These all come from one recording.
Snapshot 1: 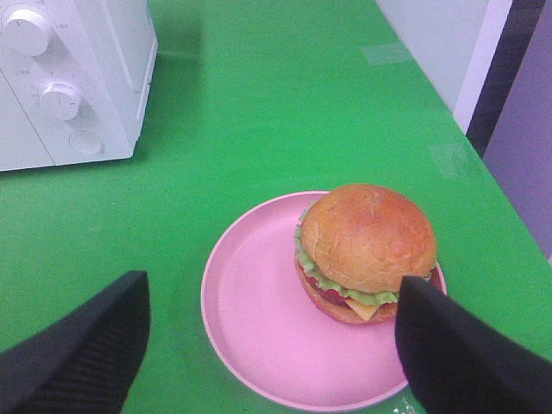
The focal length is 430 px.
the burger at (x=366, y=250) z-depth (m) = 0.308
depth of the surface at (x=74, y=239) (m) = 0.467
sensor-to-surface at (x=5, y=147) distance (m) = 0.484
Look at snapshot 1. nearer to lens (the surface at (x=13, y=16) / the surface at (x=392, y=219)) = surface at (x=392, y=219)
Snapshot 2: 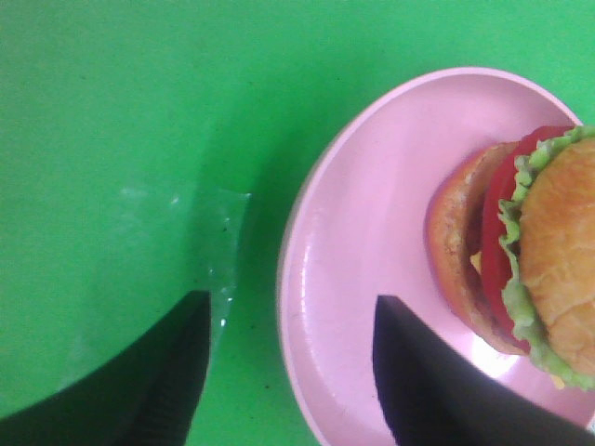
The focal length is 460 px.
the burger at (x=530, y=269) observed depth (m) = 0.193
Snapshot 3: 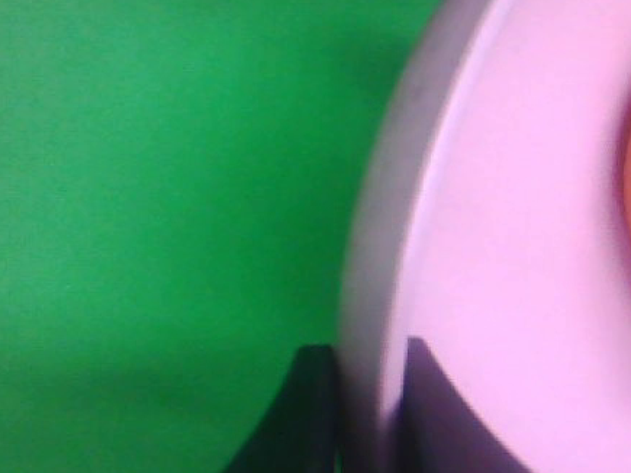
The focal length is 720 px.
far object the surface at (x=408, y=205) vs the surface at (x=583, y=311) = surface at (x=583, y=311)
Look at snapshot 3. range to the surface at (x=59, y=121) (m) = 0.202
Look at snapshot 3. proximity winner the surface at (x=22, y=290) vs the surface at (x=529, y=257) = surface at (x=529, y=257)
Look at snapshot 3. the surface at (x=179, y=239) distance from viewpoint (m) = 0.230
